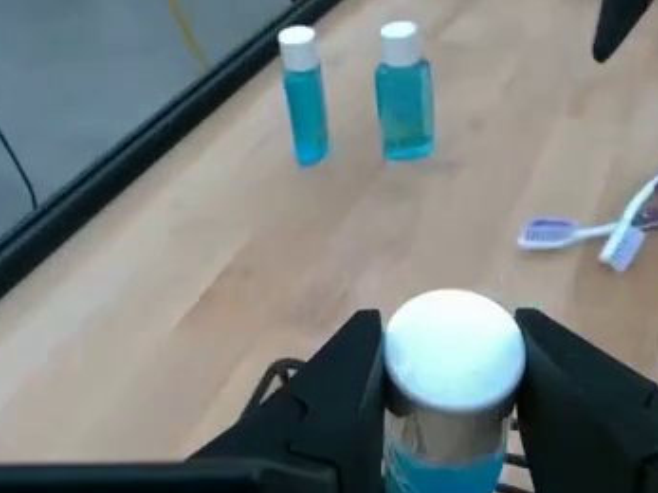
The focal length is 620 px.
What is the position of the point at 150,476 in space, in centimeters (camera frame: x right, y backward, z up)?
(-1.0, -3.8, -1.4)

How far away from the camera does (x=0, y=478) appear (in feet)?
0.126

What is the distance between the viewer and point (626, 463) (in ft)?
0.199

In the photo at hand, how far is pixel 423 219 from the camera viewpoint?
1.212 feet

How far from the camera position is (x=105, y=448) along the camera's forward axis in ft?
0.956

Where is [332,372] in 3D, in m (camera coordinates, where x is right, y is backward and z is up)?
(0.001, -0.081, -0.016)

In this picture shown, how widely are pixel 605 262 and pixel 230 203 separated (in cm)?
23.2

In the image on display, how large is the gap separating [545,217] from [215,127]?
0.254m

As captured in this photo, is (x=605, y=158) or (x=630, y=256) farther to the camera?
(x=605, y=158)

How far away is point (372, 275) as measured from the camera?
1.124ft

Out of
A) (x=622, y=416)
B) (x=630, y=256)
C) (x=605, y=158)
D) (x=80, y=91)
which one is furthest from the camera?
(x=80, y=91)

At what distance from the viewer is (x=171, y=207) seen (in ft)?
1.349

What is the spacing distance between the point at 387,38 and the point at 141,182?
0.645 ft

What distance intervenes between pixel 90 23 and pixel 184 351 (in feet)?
9.265

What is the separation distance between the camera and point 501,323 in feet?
0.308

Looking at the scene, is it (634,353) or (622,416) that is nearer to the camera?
(622,416)

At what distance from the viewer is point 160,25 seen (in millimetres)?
2658

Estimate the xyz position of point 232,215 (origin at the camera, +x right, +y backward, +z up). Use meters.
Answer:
(-0.060, -0.396, 0.020)

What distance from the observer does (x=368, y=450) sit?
7.9 centimetres

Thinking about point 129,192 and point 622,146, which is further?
point 129,192

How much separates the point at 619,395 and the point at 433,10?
55.7 cm

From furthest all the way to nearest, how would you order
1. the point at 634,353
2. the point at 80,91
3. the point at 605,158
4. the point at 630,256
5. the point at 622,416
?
the point at 80,91 → the point at 605,158 → the point at 630,256 → the point at 634,353 → the point at 622,416

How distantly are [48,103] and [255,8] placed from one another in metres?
0.928
